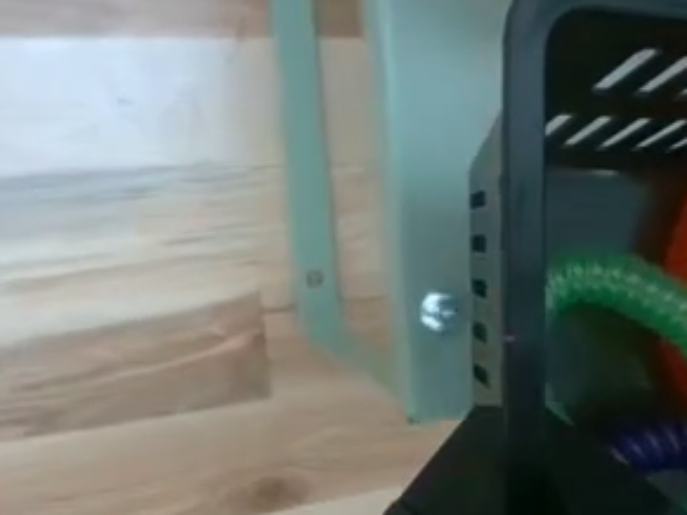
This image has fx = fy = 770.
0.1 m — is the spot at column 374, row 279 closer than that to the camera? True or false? false
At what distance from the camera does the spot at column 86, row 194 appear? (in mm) 275
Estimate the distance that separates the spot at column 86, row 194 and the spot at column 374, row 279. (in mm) 107
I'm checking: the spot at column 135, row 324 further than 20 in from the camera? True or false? false
